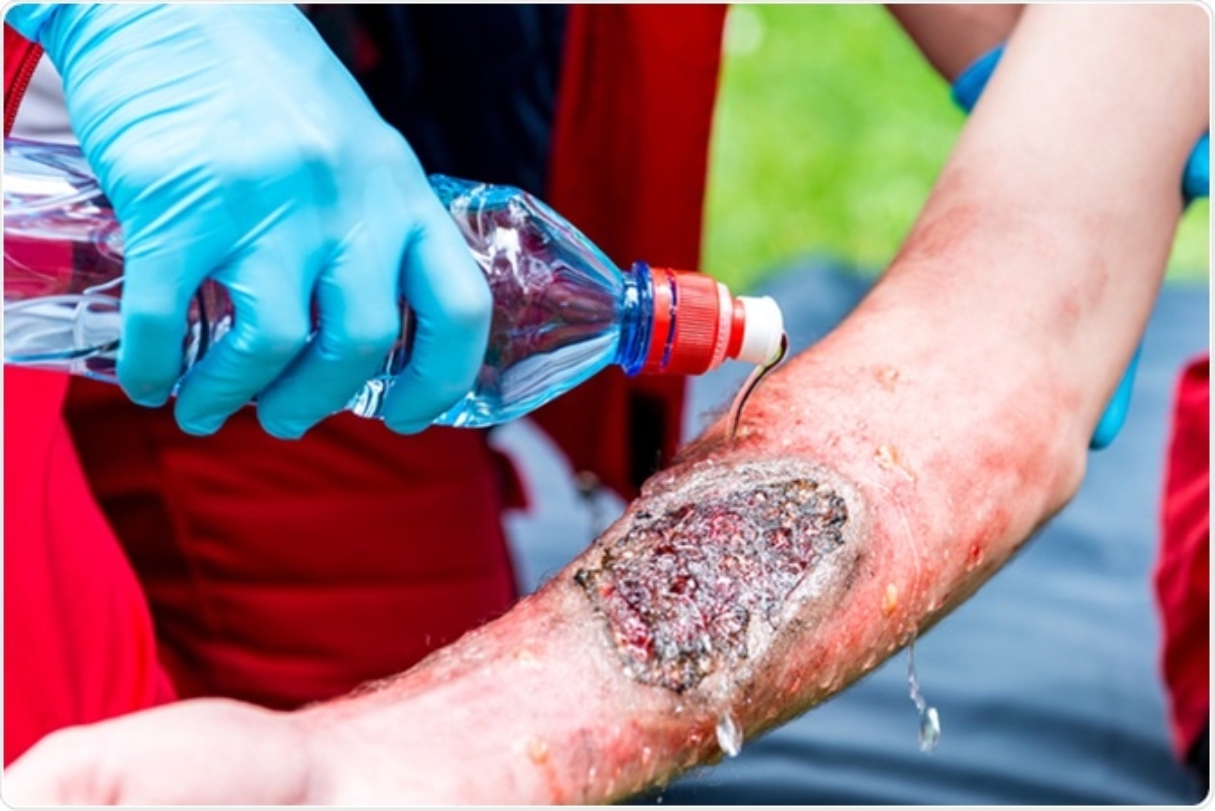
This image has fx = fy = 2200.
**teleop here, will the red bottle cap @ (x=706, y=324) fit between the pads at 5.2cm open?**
yes

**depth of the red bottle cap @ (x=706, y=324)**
61.3cm

